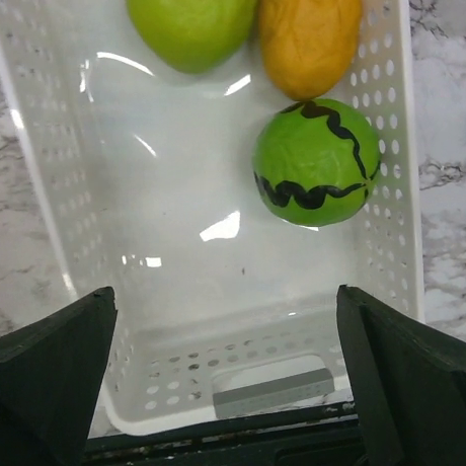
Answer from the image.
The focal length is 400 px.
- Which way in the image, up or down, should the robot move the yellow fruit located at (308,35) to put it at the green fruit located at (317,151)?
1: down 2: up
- 1
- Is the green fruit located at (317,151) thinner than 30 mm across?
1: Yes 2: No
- 2
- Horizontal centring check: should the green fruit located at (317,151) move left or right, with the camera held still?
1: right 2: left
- 2
